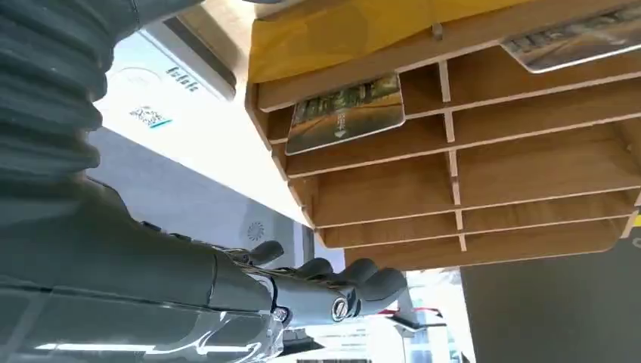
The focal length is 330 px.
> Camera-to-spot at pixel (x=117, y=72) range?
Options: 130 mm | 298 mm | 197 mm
197 mm
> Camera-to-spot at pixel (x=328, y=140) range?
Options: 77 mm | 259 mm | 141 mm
141 mm
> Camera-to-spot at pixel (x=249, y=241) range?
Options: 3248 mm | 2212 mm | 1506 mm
1506 mm
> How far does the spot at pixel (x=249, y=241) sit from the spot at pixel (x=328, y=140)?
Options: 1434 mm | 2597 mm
1434 mm
